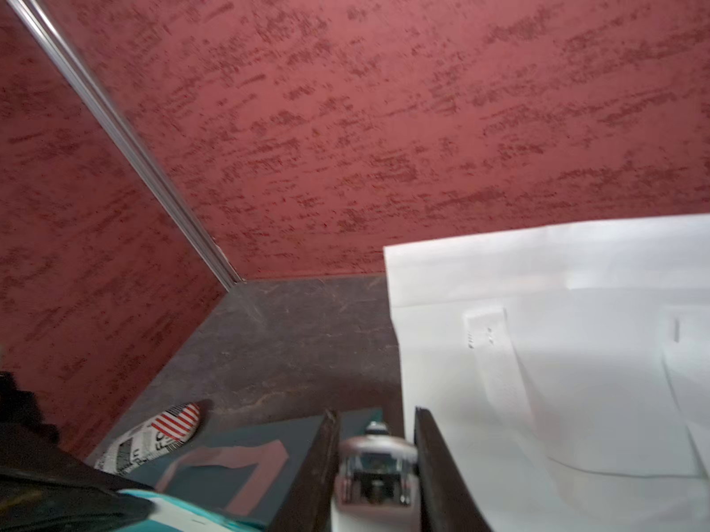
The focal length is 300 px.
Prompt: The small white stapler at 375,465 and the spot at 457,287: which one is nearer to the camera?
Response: the small white stapler at 375,465

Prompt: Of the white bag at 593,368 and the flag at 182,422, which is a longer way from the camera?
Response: the flag

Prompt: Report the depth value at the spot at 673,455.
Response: 6.7 inches

